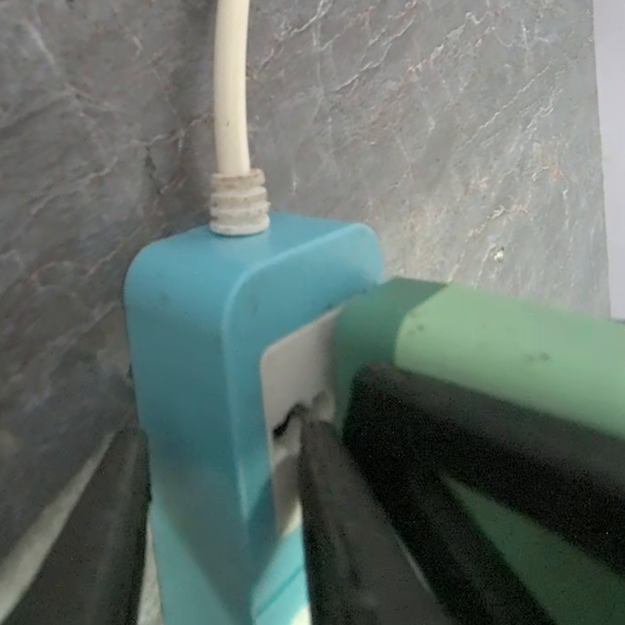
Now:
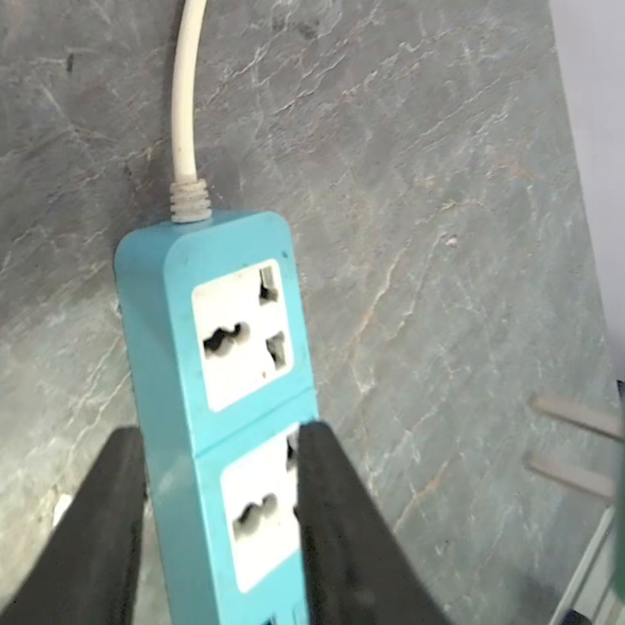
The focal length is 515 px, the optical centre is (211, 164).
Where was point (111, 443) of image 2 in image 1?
on the gripper
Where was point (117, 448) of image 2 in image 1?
on the gripper
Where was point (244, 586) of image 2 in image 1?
out of view
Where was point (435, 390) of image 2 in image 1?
hidden
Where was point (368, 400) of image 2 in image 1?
hidden
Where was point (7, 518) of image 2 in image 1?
out of view
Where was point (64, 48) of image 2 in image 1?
out of view
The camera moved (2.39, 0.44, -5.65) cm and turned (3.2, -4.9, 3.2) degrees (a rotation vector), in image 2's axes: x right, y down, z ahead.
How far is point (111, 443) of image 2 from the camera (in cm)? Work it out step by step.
Same point in image 1: it moves with the camera, so can't triangulate
Depth ≈ 8.6 cm
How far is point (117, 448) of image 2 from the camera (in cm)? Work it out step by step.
Same point in image 1: it moves with the camera, so can't triangulate
Depth ≈ 8.5 cm
